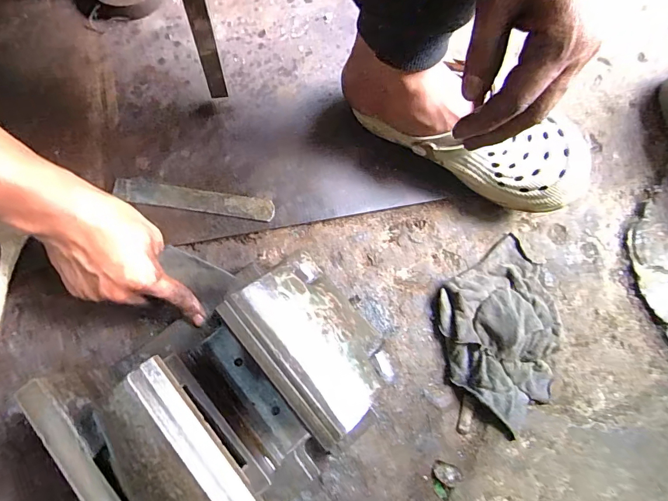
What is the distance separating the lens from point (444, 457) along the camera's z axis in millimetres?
386

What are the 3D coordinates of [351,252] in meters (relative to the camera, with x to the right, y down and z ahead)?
(0.018, 0.002, 0.429)

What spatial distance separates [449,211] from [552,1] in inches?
10.33

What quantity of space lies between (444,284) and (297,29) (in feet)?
1.161

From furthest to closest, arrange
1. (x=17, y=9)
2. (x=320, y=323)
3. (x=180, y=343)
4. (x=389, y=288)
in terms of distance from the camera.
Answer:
(x=17, y=9), (x=389, y=288), (x=180, y=343), (x=320, y=323)

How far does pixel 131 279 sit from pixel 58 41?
13.96 inches

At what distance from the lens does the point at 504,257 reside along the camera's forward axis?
0.432 meters

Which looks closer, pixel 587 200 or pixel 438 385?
pixel 438 385

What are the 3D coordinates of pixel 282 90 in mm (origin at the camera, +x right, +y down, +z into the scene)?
(-60, -188, 467)

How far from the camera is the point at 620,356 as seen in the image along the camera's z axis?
0.417m

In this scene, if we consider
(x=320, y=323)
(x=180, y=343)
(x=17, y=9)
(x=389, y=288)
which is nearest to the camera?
(x=320, y=323)

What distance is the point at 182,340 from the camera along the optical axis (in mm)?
375

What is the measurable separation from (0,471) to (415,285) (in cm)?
43.0

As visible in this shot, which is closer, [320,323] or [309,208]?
[320,323]

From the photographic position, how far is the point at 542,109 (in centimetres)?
24.1

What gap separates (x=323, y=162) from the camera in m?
0.452

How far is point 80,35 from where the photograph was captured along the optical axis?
0.467 meters

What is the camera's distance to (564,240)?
44.5 centimetres

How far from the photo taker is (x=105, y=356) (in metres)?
0.386

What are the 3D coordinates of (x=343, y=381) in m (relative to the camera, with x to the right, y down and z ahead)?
(0.005, 0.077, 0.235)

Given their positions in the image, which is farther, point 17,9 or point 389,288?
point 17,9

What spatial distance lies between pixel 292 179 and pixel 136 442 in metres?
0.294

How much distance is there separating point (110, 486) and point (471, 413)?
0.312 meters
